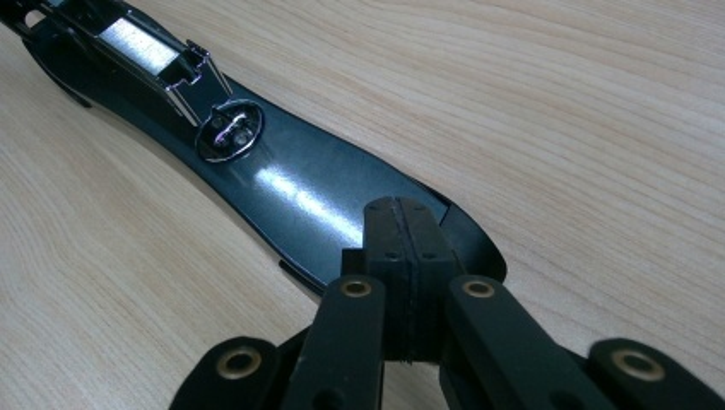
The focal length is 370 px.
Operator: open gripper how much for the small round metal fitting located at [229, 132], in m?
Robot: Something like 0.021 m.
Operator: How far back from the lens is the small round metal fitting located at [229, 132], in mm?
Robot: Approximately 135 mm.
